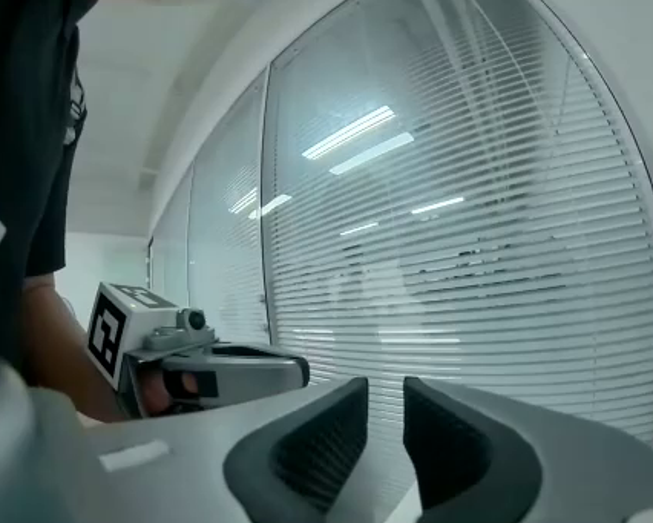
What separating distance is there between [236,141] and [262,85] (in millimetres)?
340

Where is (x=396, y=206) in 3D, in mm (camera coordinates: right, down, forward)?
(167, -137, 540)

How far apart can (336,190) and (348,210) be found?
8.4 cm

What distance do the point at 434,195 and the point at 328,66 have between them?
0.726m

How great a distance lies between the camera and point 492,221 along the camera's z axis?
0.393m

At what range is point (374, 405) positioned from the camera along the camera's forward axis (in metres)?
0.551

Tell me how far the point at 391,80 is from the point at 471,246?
54.4 cm

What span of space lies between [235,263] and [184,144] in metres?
1.839

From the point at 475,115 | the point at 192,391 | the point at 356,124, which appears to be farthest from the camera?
the point at 356,124

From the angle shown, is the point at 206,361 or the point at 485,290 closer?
the point at 206,361

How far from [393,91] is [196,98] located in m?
2.471

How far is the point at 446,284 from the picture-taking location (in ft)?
1.479

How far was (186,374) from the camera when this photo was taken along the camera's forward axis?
0.142 metres

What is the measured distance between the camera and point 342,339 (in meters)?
0.638

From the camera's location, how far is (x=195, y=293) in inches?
61.23

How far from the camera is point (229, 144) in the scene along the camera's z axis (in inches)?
51.38

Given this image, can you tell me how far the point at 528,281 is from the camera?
34.0 centimetres

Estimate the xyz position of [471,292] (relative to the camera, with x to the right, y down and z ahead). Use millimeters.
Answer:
(297, 66, 415)

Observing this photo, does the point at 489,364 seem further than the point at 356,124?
No

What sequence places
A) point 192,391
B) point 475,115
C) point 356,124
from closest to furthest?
1. point 192,391
2. point 475,115
3. point 356,124

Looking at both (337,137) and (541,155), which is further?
(337,137)

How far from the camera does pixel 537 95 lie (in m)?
0.316

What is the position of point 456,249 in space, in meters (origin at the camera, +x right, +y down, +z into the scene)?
(0.275, -0.027, 0.442)
